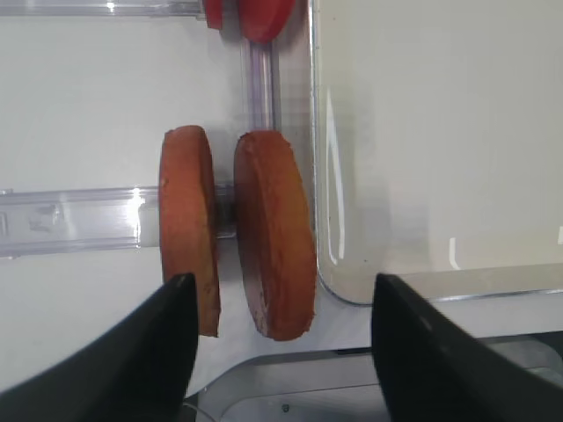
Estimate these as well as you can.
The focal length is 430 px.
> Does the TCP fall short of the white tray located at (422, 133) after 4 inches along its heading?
yes
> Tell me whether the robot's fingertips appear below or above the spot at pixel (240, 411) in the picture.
above
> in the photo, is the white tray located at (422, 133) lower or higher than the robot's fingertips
higher
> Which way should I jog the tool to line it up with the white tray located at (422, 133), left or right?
right
